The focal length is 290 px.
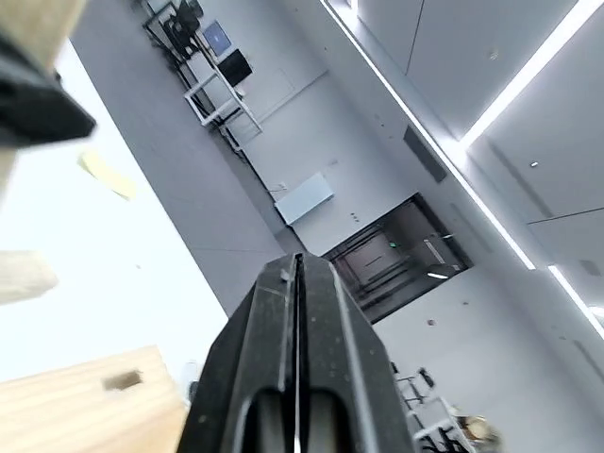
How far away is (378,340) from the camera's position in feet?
0.206

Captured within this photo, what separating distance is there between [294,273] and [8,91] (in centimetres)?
8.2

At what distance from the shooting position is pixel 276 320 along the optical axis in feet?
0.209

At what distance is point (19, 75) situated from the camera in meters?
0.068

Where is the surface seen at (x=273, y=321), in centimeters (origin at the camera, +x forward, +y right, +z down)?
(6.3, -0.6, 1.7)

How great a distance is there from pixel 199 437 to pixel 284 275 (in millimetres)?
39

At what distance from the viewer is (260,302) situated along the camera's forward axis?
68mm

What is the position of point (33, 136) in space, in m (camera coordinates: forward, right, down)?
(0.077, -0.073, -0.029)

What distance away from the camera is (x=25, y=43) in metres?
0.072

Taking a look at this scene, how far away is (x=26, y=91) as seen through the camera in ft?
0.229

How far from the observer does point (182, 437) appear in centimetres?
5.1

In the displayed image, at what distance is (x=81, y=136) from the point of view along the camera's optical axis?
0.088m

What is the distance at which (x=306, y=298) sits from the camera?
67mm

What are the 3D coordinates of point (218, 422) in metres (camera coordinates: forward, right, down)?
(0.053, -0.015, 0.033)
